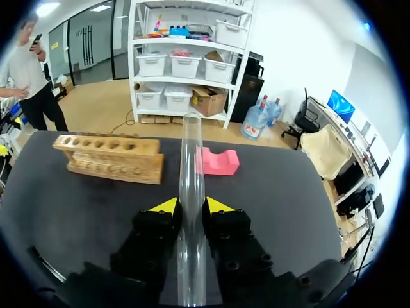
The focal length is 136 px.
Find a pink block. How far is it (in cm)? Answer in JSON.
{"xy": [218, 162], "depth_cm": 28.1}
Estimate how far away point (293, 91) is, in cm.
165.7
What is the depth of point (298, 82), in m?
1.517
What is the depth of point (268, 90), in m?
1.758
